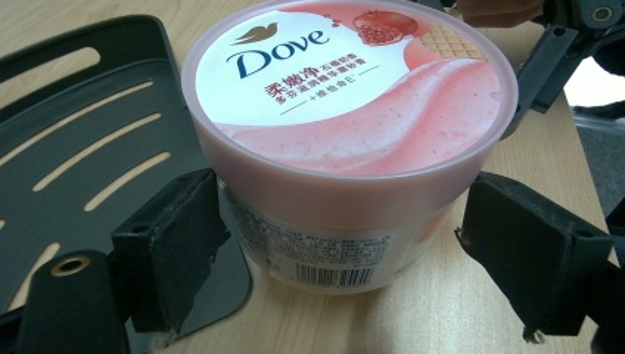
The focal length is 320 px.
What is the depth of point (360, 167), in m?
0.063
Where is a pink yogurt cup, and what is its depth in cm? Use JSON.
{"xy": [350, 95], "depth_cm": 7.6}
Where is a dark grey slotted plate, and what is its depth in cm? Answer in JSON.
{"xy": [46, 217], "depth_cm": 17.9}
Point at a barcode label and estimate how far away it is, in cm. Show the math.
Pixel: (330, 278)
Edge pixels: (296, 274), (369, 279)
Size in pixels = sqrt((369 - 296)^2 + (279 - 274)^2) = 73 px
Physical size: about 2.2 cm
Distance = focal length * physical size / size in pixels = 320 * 2.2 / 73 = 9.6 cm
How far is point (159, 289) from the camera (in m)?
0.065
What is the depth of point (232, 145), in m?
0.066
